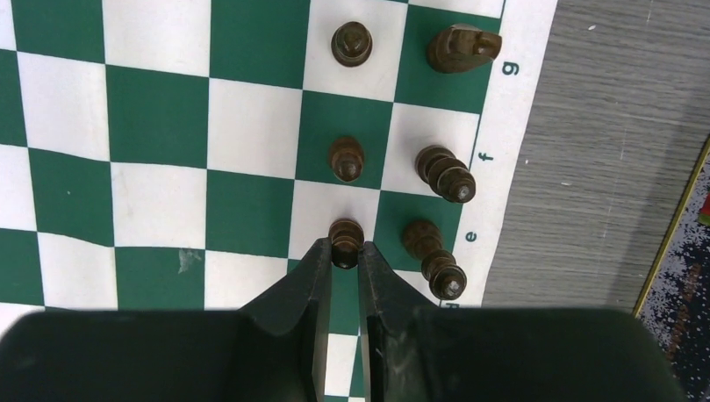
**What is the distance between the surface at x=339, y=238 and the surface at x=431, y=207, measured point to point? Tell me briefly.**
Around 4.5 cm, point to point.

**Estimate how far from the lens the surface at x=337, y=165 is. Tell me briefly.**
I'd say 13.6 cm.

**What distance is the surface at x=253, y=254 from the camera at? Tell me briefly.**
It's 17.0 cm away.

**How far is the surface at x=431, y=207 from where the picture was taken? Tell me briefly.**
It's roughly 16.8 cm from the lens.

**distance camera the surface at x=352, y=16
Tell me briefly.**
Its depth is about 14.5 cm.

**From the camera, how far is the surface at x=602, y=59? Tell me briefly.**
That's 15.6 cm.

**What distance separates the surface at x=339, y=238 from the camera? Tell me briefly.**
I'd estimate 15.2 cm.

